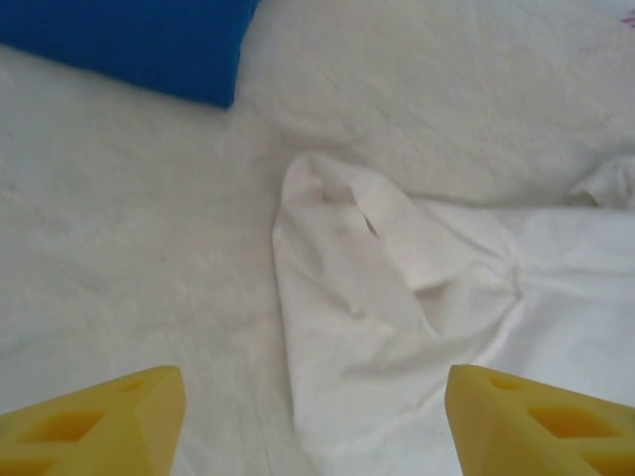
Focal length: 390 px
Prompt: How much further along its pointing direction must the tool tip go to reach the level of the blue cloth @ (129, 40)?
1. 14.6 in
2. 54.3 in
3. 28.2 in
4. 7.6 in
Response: 4.

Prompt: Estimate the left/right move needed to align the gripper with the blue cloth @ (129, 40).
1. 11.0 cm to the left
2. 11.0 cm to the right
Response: 1.

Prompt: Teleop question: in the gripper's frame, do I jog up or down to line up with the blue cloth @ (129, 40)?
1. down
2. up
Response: 2.

